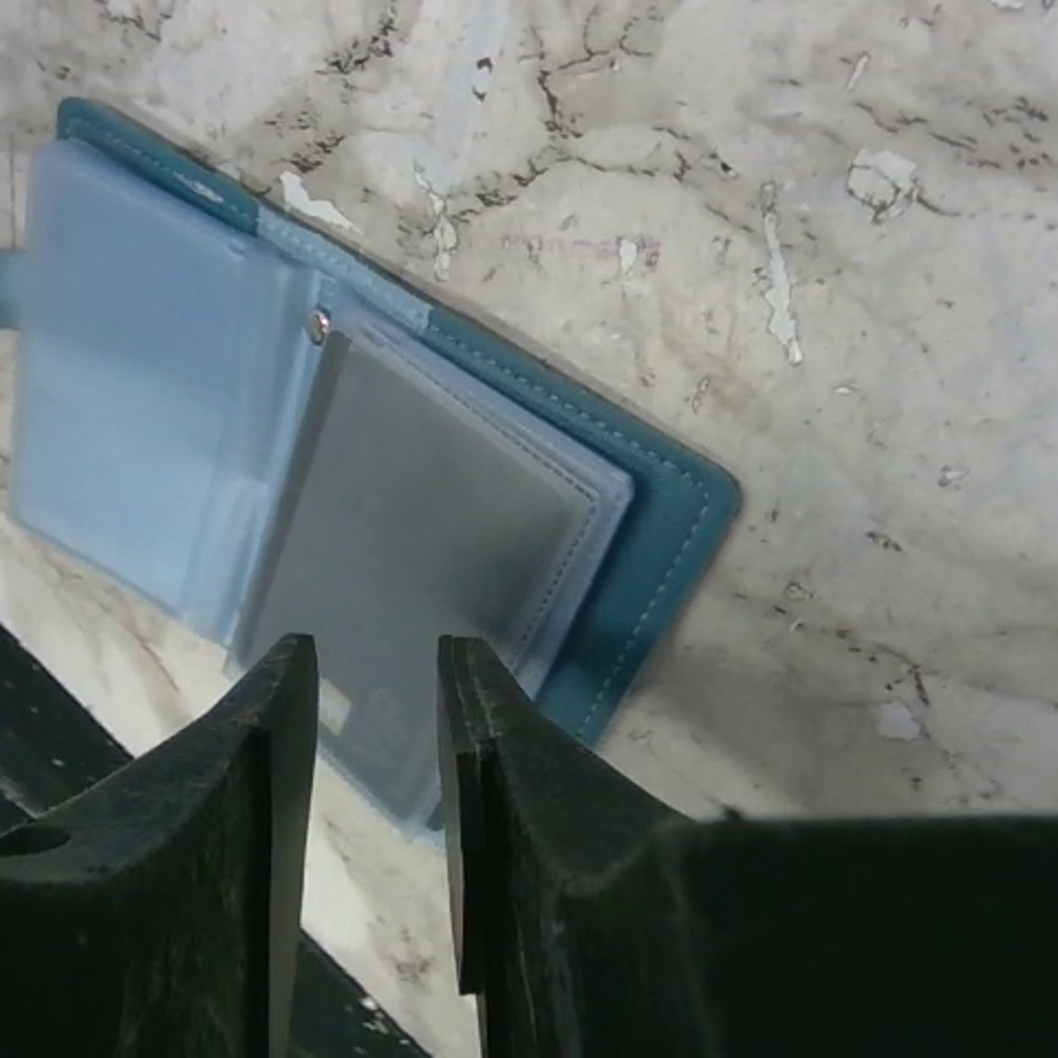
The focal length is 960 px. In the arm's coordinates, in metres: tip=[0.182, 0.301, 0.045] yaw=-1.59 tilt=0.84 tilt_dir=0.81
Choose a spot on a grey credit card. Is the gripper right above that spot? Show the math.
Grey credit card: pixel (433, 519)
Going straight down, the gripper lands at: (470, 604)
Gap right in the picture ≈ -0.008 m
Gap up in the picture ≈ 0.014 m
Picture right, in the arm's axes = (cos(yaw), sin(yaw)) = (cos(-1.59), sin(-1.59)) = (-0.019, -1.000)
Picture up, in the arm's axes = (-sin(yaw), cos(yaw)) = (1.000, -0.019)
Move = gap right × picture right + gap up × picture up = -0.008 × (-0.019, -1.000) + 0.014 × (1.000, -0.019) = (0.014, 0.008) m
Target = tip + move = (0.182, 0.301) + (0.014, 0.008) = (0.196, 0.309) m
Length of the move = √(0.014² + 0.008²) = 0.016 m
Lined up (within 0.02 m)? 0.016 < 0.02, so yes
